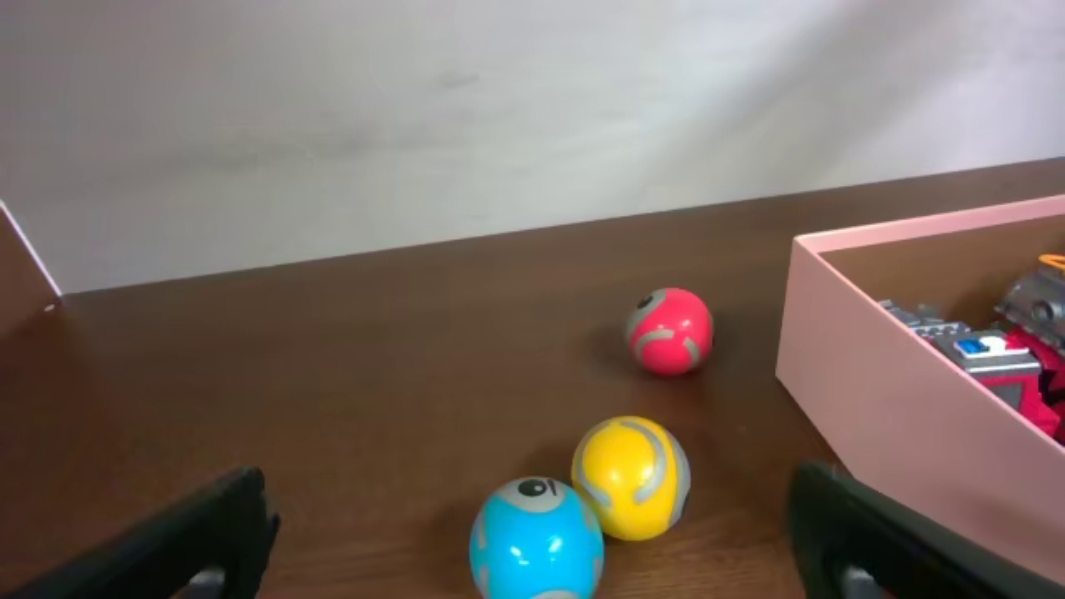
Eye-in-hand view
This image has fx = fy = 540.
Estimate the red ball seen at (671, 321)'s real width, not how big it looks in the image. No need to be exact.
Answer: 55mm
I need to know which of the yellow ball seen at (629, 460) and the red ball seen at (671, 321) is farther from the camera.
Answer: The red ball
